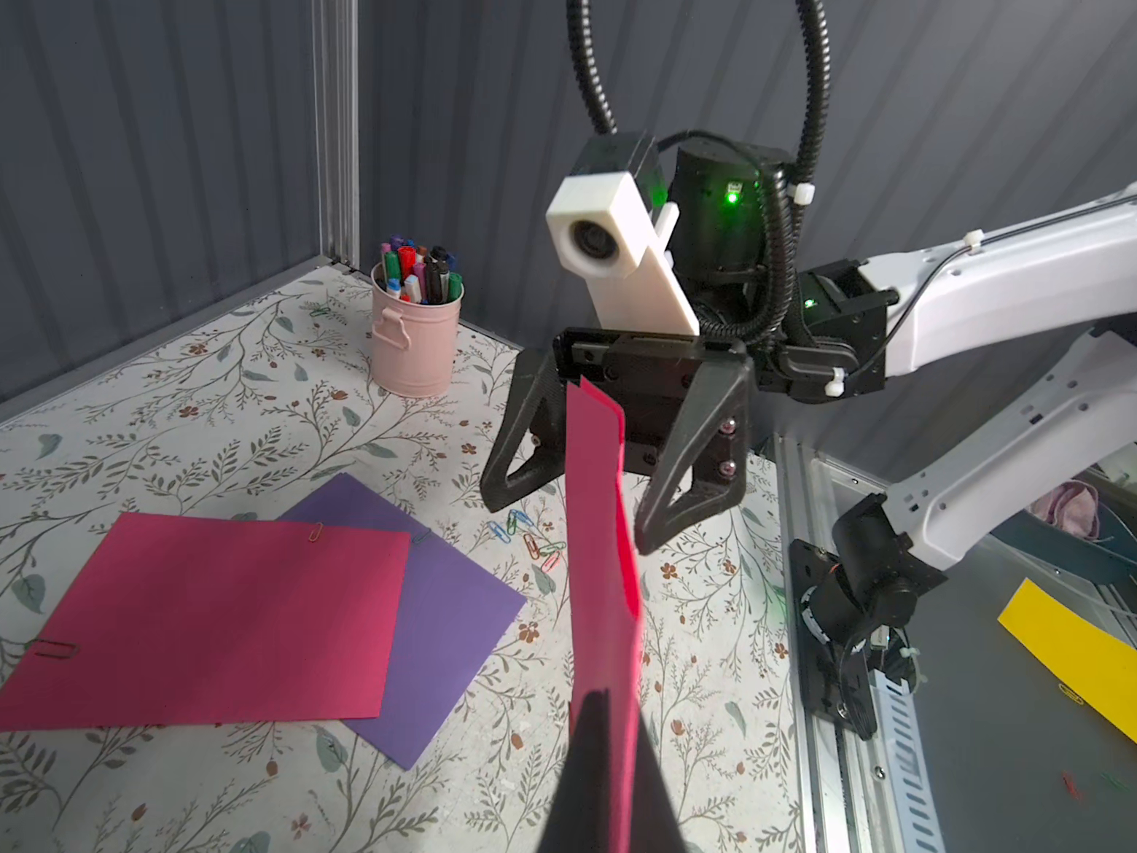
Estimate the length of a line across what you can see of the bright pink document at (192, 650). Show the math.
Actual span ≈ 15.3 cm
Opposite edges: (188, 518), (195, 723)
Span in the image = √((195 − 188)² + (723 − 518)²) = 205 px
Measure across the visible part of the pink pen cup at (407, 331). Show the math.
Actual span ≈ 8.7 cm
Opposite edges: (372, 330), (457, 333)
Span in the image = √((457 − 372)² + (333 − 330)²) = 85 px
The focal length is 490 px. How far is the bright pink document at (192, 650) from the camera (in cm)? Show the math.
Distance = focal length × actual span ÷ span in the image = 490 × 15.3 ÷ 205 = 36.6 cm
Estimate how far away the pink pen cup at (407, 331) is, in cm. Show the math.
Distance = focal length × actual span ÷ span in the image = 490 × 8.7 ÷ 85 = 50.2 cm
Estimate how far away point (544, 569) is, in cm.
46.4
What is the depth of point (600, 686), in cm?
9.2
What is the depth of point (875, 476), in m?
0.773
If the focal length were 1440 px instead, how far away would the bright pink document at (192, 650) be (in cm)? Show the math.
Distance = focal length × actual span ÷ span in the image = 1440 × 15.3 ÷ 205 = 107.5 cm
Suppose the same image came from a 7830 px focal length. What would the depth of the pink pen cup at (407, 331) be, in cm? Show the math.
Distance = focal length × actual span ÷ span in the image = 7830 × 8.7 ÷ 85 = 801.4 cm
